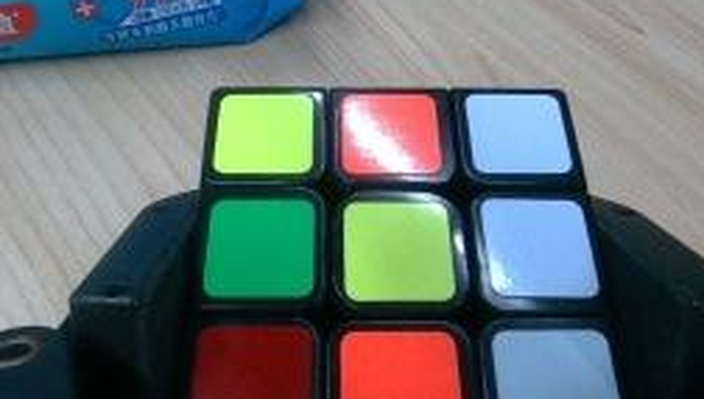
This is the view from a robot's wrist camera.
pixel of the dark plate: no dark plate visible
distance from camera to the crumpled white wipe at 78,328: no crumpled white wipe visible
the multicolour puzzle cube at 400,280 depth value: 7.3 centimeters
